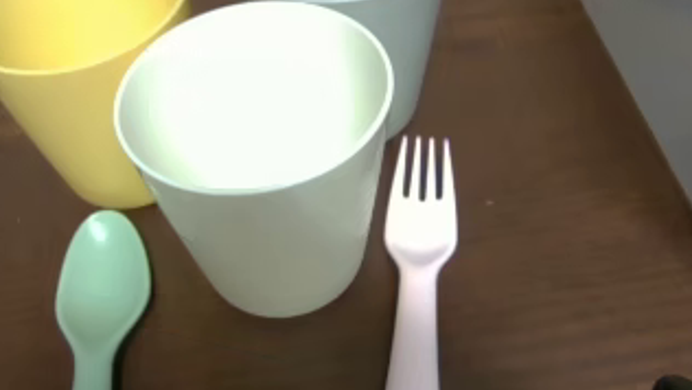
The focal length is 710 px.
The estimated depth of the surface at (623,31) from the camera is 283 millimeters.
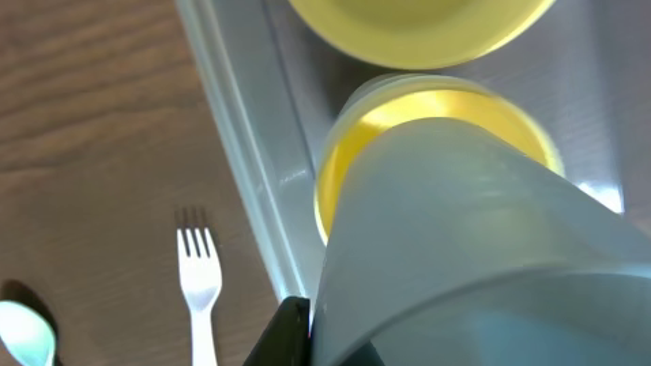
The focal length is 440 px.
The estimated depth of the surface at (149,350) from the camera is 290 millimeters.
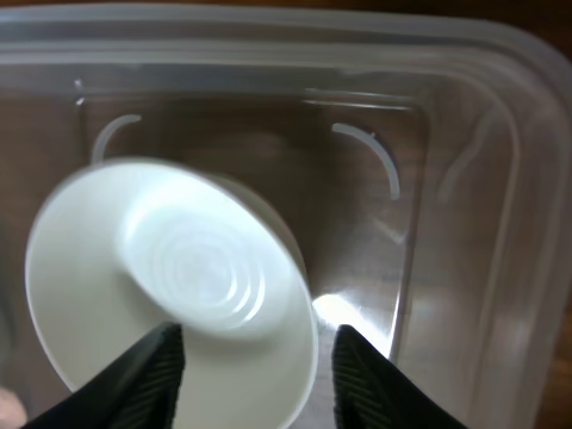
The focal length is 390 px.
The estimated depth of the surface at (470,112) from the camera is 145 millimeters.
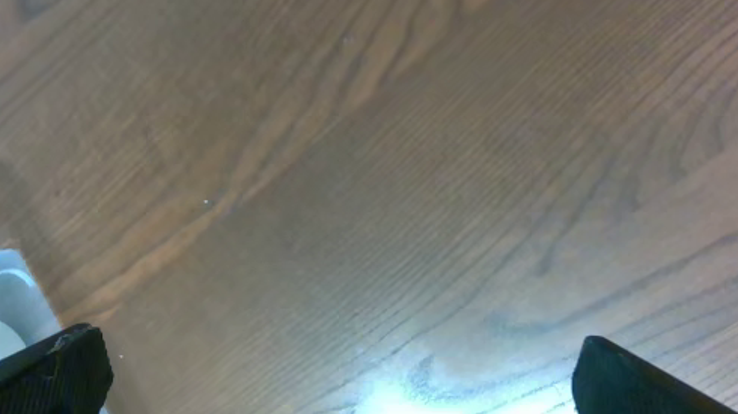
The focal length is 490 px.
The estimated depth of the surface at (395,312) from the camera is 375 millimeters.
